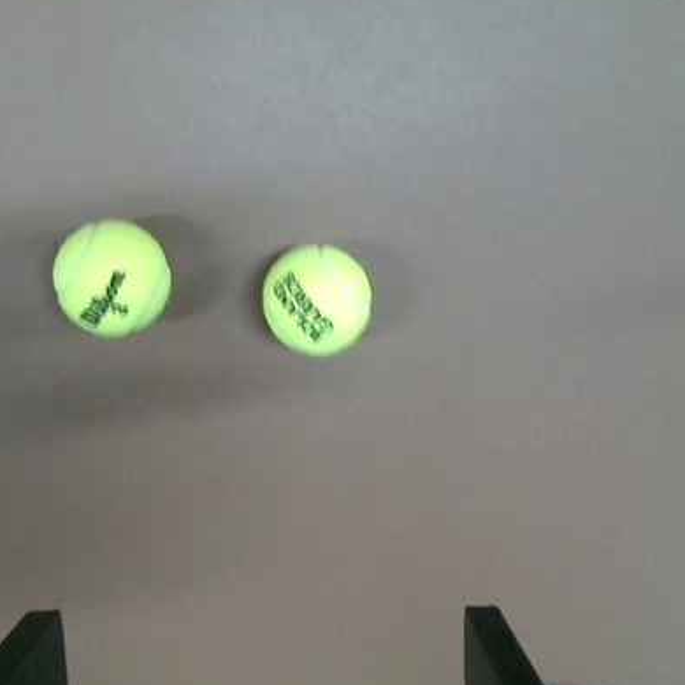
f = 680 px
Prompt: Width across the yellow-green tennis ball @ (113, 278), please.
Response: 66 millimeters

